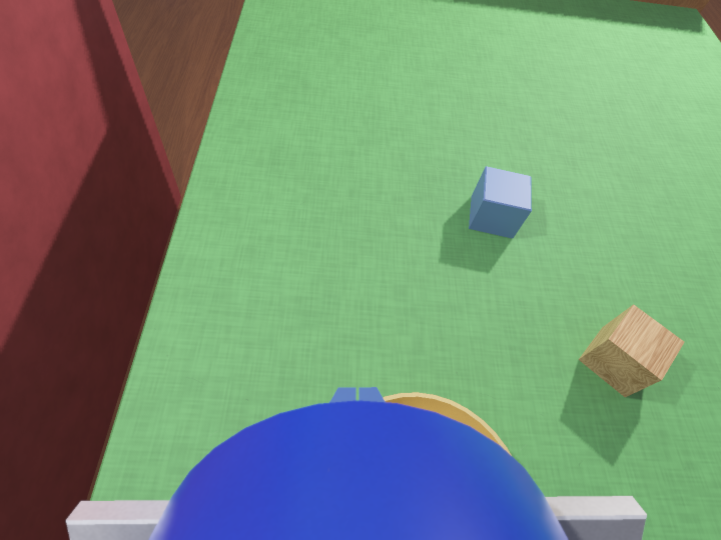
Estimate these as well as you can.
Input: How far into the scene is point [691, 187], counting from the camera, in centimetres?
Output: Roughly 54.6 cm.
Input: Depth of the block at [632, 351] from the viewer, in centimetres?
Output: 36.1 cm from the camera.
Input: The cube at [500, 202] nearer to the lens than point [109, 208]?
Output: yes
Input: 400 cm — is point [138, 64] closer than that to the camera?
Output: yes
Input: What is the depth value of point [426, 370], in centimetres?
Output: It's roughly 38.4 cm from the lens.
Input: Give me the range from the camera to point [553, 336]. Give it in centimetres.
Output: It's roughly 41.5 cm from the lens.
